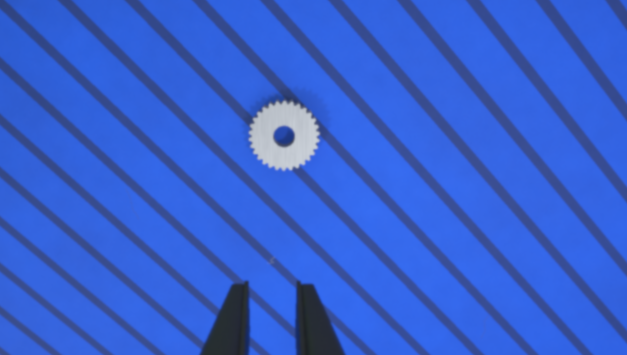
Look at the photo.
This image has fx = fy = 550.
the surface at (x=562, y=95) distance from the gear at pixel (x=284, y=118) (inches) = 6.2
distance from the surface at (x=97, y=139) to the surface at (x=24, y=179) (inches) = 2.1
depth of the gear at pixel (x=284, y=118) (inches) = 12.3
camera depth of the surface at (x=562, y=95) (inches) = 12.7
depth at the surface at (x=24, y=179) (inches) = 12.8
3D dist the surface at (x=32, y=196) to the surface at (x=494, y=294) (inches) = 11.8
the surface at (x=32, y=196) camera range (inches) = 12.9
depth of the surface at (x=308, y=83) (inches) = 12.4
